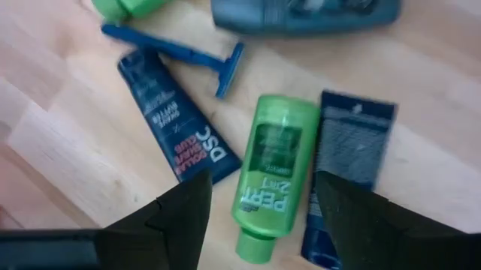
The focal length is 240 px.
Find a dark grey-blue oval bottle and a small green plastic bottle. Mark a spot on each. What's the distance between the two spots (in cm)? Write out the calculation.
Dark grey-blue oval bottle: at (305, 13), depth ≈ 13.1 cm
Small green plastic bottle: at (271, 172), depth ≈ 13.7 cm
Offset across the image ≈ 8.8 cm
Depth offset = 13.7 − 13.1 = 0.6 cm
Distance = √(offset across the image² + depth offset²) = √(8.8² + 0.6²) = 8.8 cm
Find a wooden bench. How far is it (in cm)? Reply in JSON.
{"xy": [61, 142], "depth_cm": 19.6}
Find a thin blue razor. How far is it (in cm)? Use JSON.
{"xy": [184, 55], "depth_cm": 16.3}
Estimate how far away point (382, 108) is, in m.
0.146
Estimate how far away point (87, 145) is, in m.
0.191
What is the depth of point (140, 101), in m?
0.159
